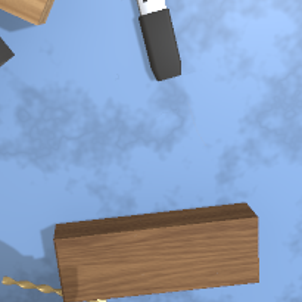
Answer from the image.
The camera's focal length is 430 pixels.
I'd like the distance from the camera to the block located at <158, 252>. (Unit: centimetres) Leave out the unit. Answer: 22.3
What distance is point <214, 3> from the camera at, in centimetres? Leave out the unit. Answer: 20.8
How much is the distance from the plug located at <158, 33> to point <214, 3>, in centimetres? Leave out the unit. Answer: 3.2
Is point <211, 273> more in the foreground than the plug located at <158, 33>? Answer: No.
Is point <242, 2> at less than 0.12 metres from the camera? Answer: No.
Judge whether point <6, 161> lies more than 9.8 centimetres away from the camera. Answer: Yes.
